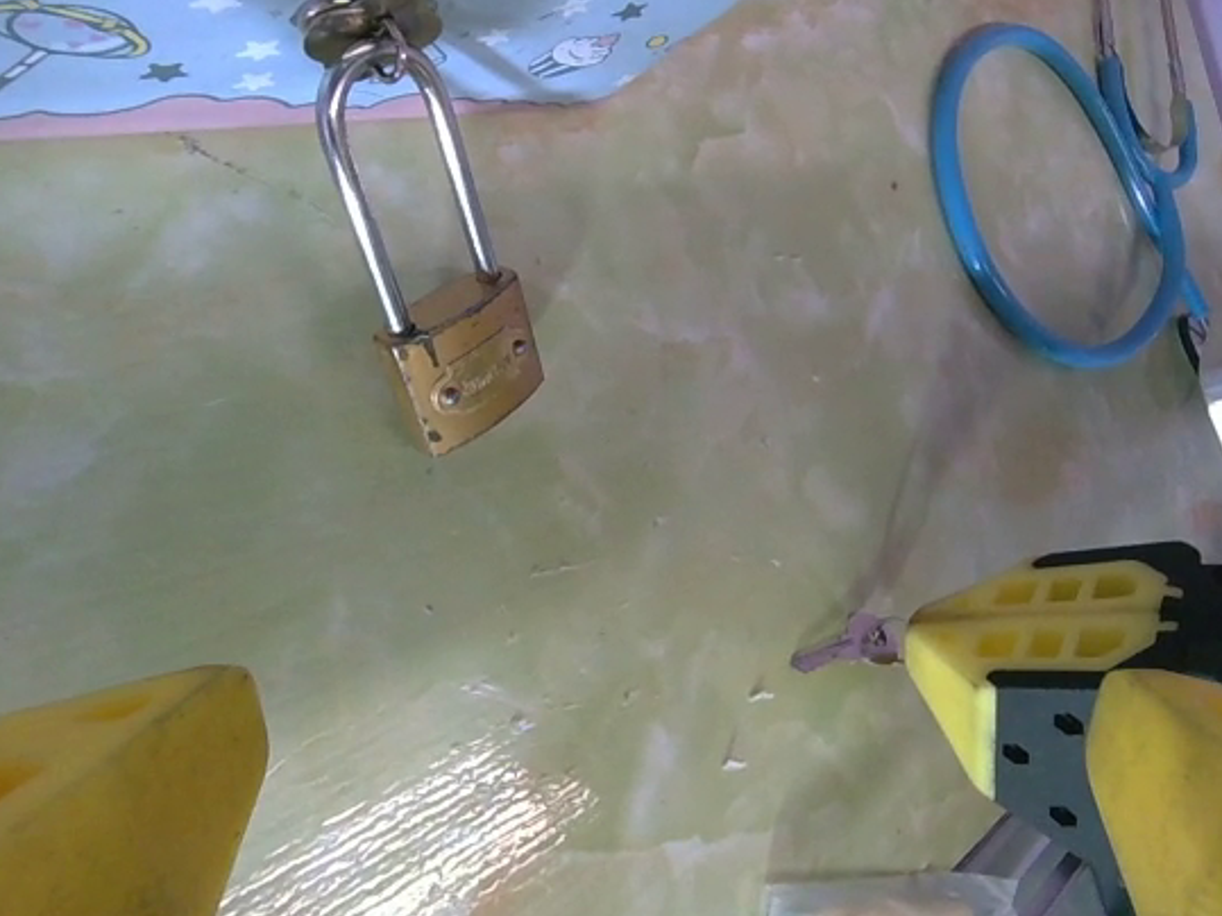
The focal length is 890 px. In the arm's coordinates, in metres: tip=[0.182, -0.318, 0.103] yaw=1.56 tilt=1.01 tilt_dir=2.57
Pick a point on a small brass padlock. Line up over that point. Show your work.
Small brass padlock: at (461, 352)
Spot straight below the gripper: (362, 647)
Offset right in the picture ~ 0.004 m
Offset up in the picture ~ 0.052 m
Picture right, in the arm's axes = (cos(yaw), sin(yaw)) = (cos(1.56), sin(1.56)) = (0.011, 1.000)
Picture up, in the arm's axes = (-sin(yaw), cos(yaw)) = (-1.000, 0.011)
Move = offset right * picture right + offset up * picture up = 0.004 * (0.011, 1.000) + 0.052 * (-1.000, 0.011) = (-0.052, 0.005) m
New position = tip + move = (0.182, -0.318) + (-0.052, 0.005) = (0.130, -0.313) m
Length of the move = sqrt((-0.052)**2 + 0.005**2) = 0.052 m
Lined up before moving (within 0.02 m)? 0.052 >= 0.02, so no
